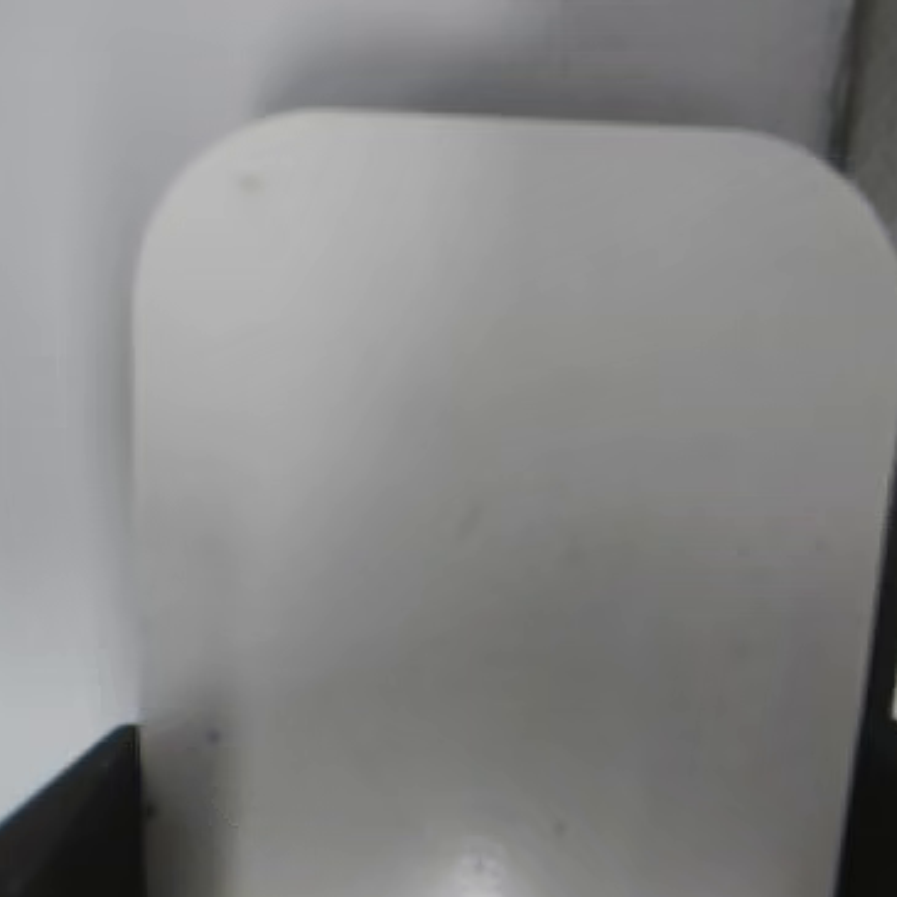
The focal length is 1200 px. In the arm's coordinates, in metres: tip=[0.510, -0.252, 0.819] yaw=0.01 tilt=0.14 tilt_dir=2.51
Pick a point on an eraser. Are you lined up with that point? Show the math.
Eraser: pixel (502, 640)
Where the gripper would land: (495, 798)
Error right in the image ≈ 0.002 m
Error up in the image ≈ 0.024 m
Image right, in the arm's axes = (cos(yaw), sin(yaw)) = (cos(0.01), sin(0.01)) = (1.000, 0.010)
Image up, in the arm's axes = (-sin(yaw), cos(yaw)) = (-0.010, 1.000)
Move = error right · image right + error up · image up = 0.002 · (1.000, 0.010) + 0.024 · (-0.010, 1.000) = (0.002, 0.024) m
Goal = tip + move = (0.510, -0.252) + (0.002, 0.024) = (0.512, -0.228) m
Length of the move = √(0.002² + 0.024²) = 0.024 m
Lined up (within 0.02 m)? 0.024 ≥ 0.02, so no
